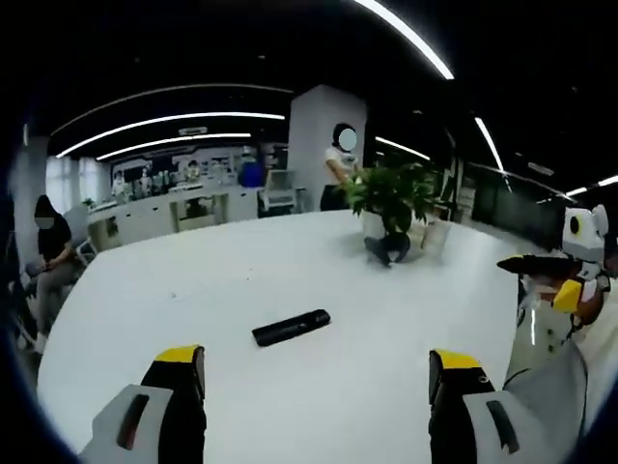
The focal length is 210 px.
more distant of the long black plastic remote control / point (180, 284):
point (180, 284)
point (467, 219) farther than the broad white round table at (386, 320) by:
366.3 cm
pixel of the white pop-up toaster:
no white pop-up toaster in view
